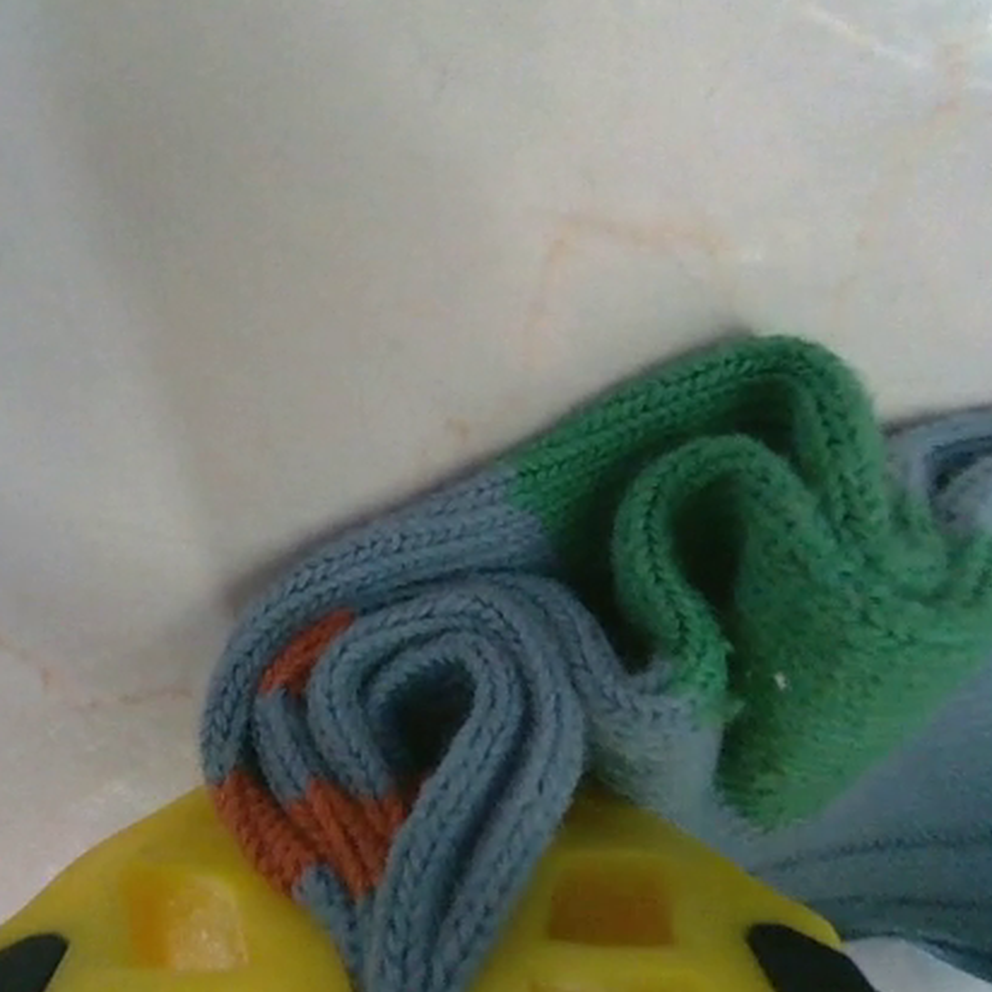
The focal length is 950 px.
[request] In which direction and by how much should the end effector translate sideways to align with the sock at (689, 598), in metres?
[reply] Right by 0.020 m.
